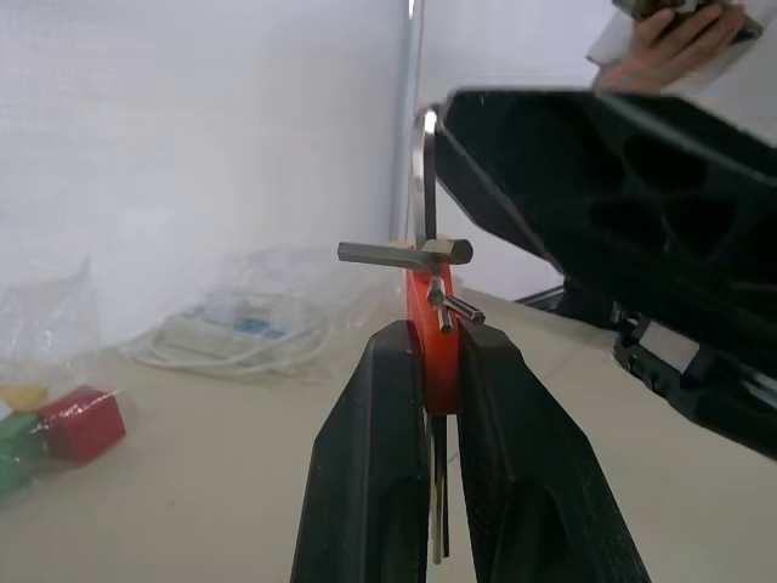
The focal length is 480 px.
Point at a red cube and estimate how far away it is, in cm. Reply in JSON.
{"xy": [84, 423], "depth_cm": 36.8}
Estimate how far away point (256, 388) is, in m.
0.48
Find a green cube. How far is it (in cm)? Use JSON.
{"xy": [15, 453], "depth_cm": 34.0}
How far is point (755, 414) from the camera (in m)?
0.09
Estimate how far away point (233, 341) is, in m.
0.52
